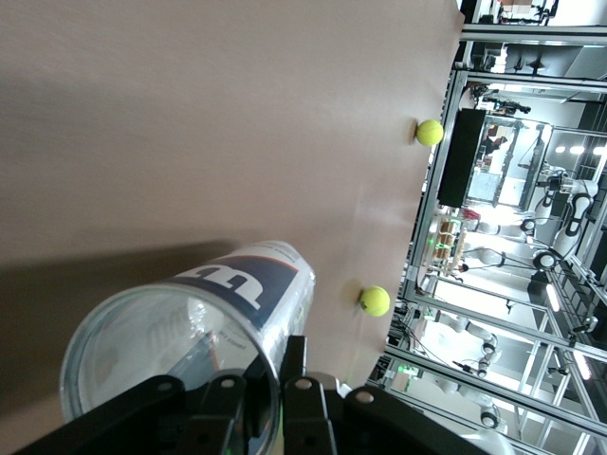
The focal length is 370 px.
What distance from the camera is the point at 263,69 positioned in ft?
0.970

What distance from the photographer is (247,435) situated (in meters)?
0.095

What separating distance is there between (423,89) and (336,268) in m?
0.579

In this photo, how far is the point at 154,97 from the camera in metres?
0.208

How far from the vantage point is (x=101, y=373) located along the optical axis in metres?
0.145

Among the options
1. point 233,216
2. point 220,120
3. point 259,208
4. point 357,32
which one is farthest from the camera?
point 357,32

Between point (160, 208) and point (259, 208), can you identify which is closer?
point (160, 208)

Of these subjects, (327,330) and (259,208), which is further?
(327,330)

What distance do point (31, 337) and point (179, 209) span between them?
0.109m

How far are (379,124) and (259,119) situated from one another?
0.384m

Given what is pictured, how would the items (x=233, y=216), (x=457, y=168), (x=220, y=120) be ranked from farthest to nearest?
1. (x=457, y=168)
2. (x=233, y=216)
3. (x=220, y=120)

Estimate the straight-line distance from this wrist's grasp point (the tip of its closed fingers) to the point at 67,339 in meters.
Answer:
0.122

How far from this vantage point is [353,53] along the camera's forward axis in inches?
17.96

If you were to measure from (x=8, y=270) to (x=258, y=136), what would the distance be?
8.00 inches

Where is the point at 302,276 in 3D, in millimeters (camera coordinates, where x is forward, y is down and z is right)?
(224, 27, -3)

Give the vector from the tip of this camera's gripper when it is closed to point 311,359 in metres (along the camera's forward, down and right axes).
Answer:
(0.451, 0.153, 0.019)

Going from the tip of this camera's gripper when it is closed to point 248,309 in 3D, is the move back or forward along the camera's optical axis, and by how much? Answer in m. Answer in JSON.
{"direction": "back", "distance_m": 0.032}

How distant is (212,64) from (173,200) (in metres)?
0.094

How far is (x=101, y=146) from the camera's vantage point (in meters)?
0.187

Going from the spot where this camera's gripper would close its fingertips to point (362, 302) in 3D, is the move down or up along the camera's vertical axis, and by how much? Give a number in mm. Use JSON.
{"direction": "down", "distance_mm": 100}

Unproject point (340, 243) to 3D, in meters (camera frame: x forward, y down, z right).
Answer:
(0.601, 0.019, 0.055)

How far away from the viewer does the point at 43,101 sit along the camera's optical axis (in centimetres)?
15.7

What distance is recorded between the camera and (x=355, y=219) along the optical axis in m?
0.651

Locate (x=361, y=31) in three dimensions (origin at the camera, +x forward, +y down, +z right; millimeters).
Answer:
(464, -254, 70)

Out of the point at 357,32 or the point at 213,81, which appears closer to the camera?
the point at 213,81

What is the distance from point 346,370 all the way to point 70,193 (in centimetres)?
85.0

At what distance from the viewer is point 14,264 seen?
0.533 feet
